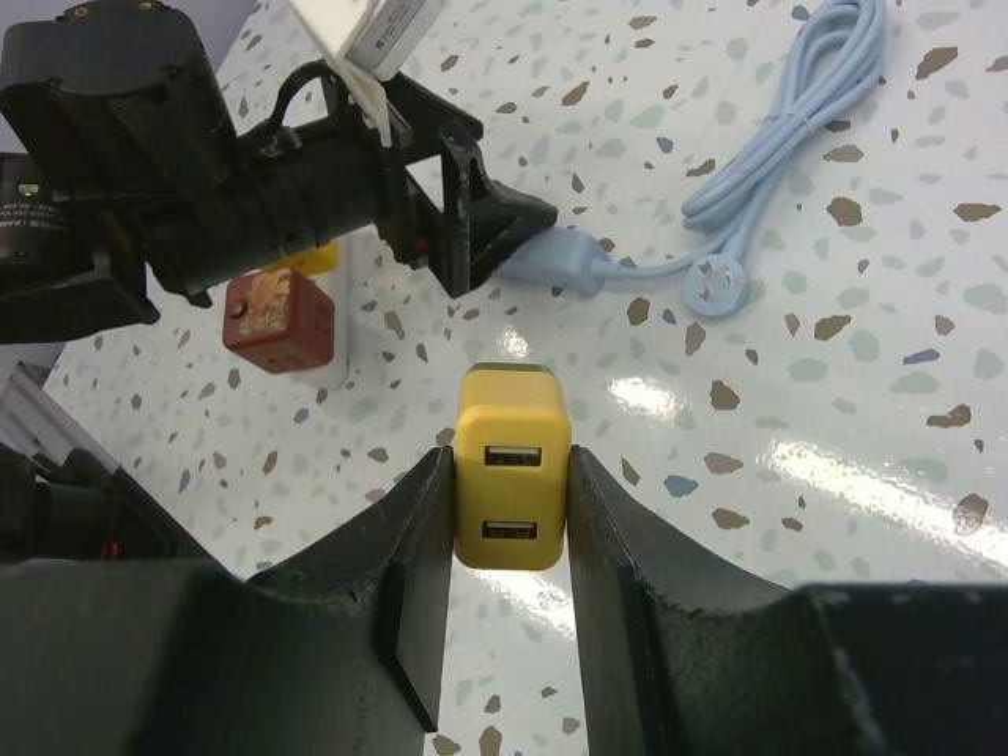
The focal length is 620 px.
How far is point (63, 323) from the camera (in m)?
0.277
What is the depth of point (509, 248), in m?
0.359
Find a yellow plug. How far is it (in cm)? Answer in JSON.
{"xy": [507, 496], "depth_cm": 13.7}
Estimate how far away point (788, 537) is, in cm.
32.1
